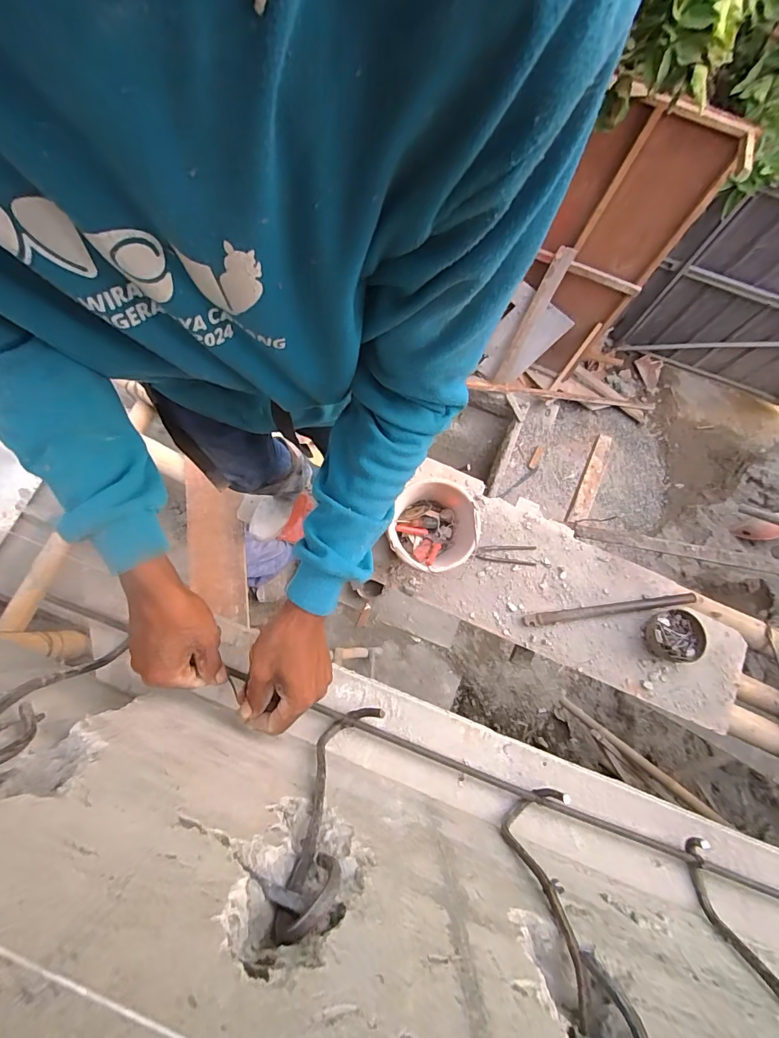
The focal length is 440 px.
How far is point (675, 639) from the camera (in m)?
1.21
